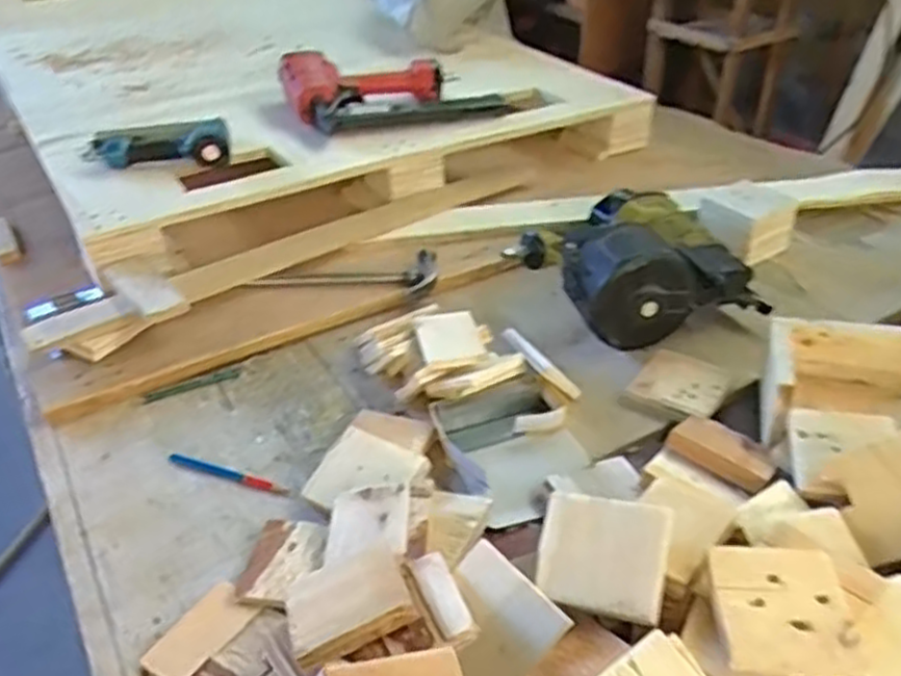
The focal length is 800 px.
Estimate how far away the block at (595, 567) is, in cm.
58.8
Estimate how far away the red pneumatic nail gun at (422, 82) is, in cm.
126.7
